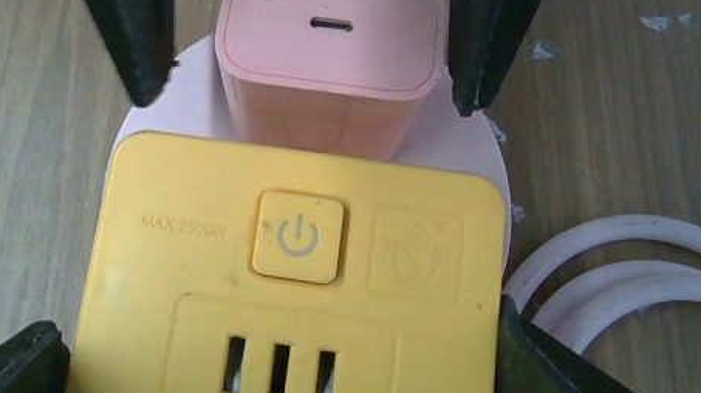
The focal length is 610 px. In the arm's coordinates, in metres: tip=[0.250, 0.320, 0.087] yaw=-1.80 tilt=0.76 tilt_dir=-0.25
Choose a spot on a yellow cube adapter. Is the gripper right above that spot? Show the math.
Yellow cube adapter: at (285, 345)
Where the gripper would land: (271, 351)
Error right in the picture ≈ 0.001 m
Error up in the picture ≈ 0.000 m
Picture right, in the arm's axes = (cos(yaw), sin(yaw)) = (cos(-1.80), sin(-1.80)) = (-0.227, -0.974)
Picture up, in the arm's axes = (-sin(yaw), cos(yaw)) = (0.974, -0.227)
Move = error right * picture right + error up * picture up = 0.001 * (-0.227, -0.974) + 0.000 * (0.974, -0.227) = (0.000, -0.001) m
Target = tip + move = (0.250, 0.320) + (0.000, -0.001) = (0.250, 0.319) m
Length of the move = sqrt(0.000^2 + (-0.001)^2) = 0.001 m
Lined up (within 0.02 m)? 0.001 < 0.02, so yes
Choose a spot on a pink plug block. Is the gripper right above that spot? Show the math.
Pink plug block: at (330, 48)
Where the gripper would land: (271, 351)
Error right in the picture ≈ 0.011 m
Error up in the picture ≈ 0.052 m
Picture right, in the arm's axes = (cos(yaw), sin(yaw)) = (cos(-1.80), sin(-1.80)) = (-0.227, -0.974)
Picture up, in the arm's axes = (-sin(yaw), cos(yaw)) = (0.974, -0.227)
Move = error right * picture right + error up * picture up = 0.011 * (-0.227, -0.974) + 0.052 * (0.974, -0.227) = (0.048, -0.023) m
Target = tip + move = (0.250, 0.320) + (0.048, -0.023) = (0.298, 0.297) m
Length of the move = sqrt(0.048^2 + (-0.023)^2) = 0.053 m
Lined up (within 0.02 m)? 0.053 >= 0.02, so no
